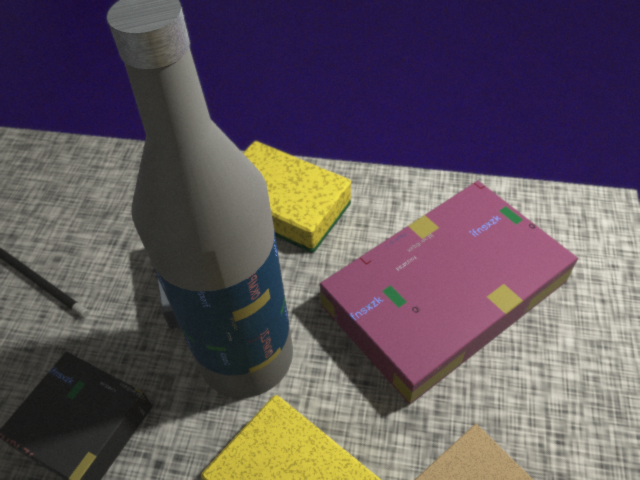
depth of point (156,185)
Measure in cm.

30.0 cm.

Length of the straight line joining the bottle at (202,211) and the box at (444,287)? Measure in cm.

23.6 cm.

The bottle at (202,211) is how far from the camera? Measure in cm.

30.4 cm.

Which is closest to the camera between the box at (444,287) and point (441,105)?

The box at (444,287).

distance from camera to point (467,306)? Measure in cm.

46.2 cm.

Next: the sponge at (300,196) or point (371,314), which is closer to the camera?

Point (371,314).

